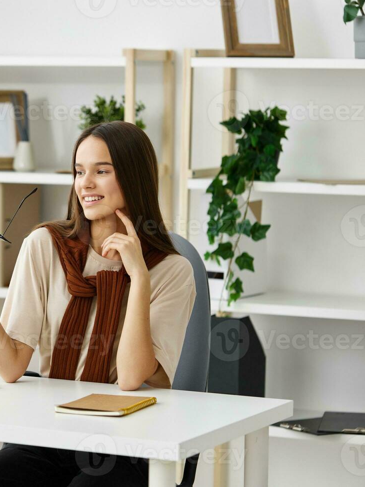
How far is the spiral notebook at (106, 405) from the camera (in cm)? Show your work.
Edge pixels: (56, 411), (156, 399)
True span ≈ 18.2 cm
Span in the image = √((156 − 56)² + (411 − 399)²) = 101 px
Focal length ≈ 1610 px
Distance from the camera = focal length × true span / span in the image = 1610 × 18.2 / 101 = 290.1 cm
